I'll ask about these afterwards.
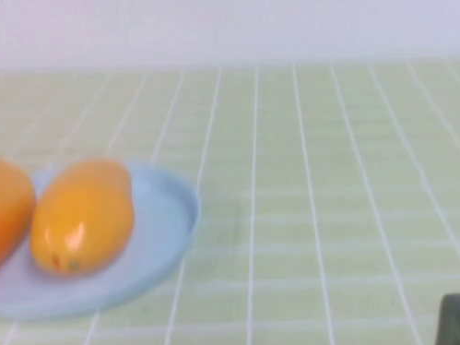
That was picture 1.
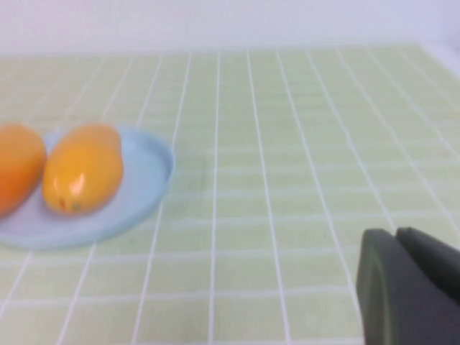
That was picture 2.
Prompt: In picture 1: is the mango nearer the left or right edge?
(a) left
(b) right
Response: a

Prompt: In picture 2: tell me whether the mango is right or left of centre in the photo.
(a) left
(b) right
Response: a

